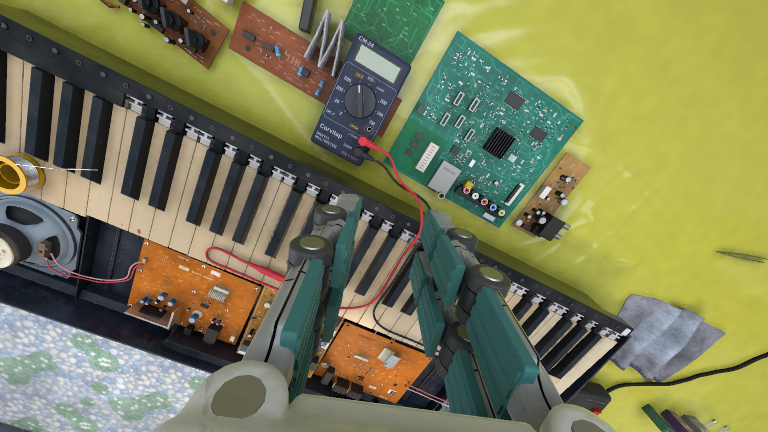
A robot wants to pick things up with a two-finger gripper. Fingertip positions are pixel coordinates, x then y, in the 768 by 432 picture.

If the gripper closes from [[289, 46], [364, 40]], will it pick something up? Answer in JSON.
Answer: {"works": false, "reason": "slips"}

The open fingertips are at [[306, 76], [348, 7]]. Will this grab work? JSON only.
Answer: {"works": true}

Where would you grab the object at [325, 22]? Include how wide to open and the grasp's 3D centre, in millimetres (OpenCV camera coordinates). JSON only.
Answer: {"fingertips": [[315, 75], [349, 17]], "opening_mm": 68, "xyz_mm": [-57, -184, 300]}

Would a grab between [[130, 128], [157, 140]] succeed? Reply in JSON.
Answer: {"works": true}

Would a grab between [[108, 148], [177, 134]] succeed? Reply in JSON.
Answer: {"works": false, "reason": "blocked"}

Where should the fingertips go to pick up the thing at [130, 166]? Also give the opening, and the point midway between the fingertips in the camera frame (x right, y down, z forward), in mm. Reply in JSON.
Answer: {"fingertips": [[124, 155], [153, 166]], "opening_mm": 29, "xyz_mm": [-257, -58, 288]}

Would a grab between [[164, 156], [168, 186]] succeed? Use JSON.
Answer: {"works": false, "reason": "too_narrow"}

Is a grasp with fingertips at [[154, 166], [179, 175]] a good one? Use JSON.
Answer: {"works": true}

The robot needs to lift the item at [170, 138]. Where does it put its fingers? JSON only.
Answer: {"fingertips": [[150, 164], [182, 178]]}

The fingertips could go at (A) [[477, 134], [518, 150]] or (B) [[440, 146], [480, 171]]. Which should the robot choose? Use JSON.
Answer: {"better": "A", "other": "misses"}

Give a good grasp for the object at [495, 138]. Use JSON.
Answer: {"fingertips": [[482, 132], [513, 152]]}

